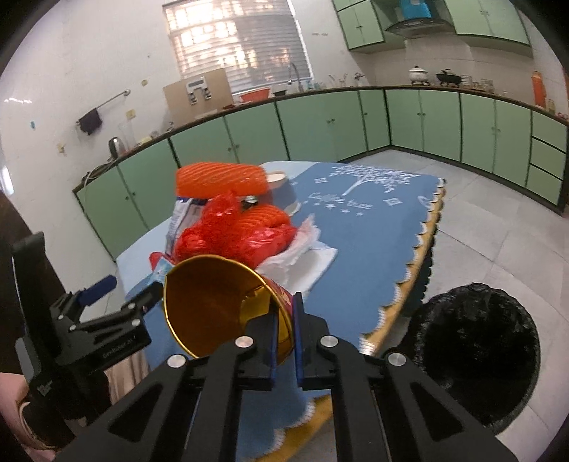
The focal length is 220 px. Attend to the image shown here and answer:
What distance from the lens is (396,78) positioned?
2128 millimetres

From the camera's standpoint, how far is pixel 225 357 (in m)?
0.065

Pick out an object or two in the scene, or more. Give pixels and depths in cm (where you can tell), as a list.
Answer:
- black-lined trash bin (478, 353)
- red paper cup (228, 303): 14.6 cm

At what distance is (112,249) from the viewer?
56.34 inches

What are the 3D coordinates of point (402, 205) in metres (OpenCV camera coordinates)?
(0.194, -0.044, 0.325)

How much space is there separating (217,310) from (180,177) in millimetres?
192

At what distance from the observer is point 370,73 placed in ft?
7.717

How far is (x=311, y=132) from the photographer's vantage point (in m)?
1.836

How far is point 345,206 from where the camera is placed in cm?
36.8

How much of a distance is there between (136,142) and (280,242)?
2089mm

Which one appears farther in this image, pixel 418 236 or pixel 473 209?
pixel 473 209

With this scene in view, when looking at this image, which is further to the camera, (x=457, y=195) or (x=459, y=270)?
(x=457, y=195)

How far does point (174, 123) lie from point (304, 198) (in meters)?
1.658

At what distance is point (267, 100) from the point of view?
1.558m

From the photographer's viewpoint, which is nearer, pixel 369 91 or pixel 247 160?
pixel 247 160

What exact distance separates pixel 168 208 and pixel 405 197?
166.5cm

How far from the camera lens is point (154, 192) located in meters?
1.459

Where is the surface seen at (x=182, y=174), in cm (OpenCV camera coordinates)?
(-13.3, -7.5, 25.9)
